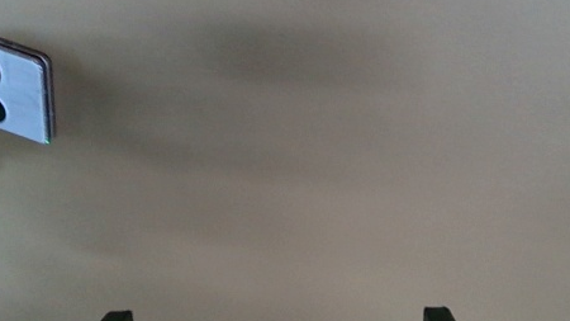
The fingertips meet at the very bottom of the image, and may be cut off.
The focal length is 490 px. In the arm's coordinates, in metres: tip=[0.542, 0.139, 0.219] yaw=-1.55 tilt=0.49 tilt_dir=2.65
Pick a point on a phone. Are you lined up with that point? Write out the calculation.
Phone: pixel (12, 89)
Going straight down, the gripper lands at: (371, 65)
Gap right in the image: about -0.303 m
Gap up in the image: about -0.041 m
Image right, in the arm's axes = (cos(yaw), sin(yaw)) = (cos(-1.55), sin(-1.55)) = (0.021, -1.000)
Image up, in the arm's axes = (-sin(yaw), cos(yaw)) = (1.000, 0.021)
Move = gap right * image right + gap up * image up = -0.303 * (0.021, -1.000) + (-0.041) * (1.000, 0.021) = (-0.047, 0.302) m
Target = tip + move = (0.542, 0.139) + (-0.047, 0.302) = (0.495, 0.441) m
Length of the move = sqrt((-0.047)^2 + 0.302^2) = 0.306 m
Lined up (within 0.02 m)? 0.306 >= 0.02, so no
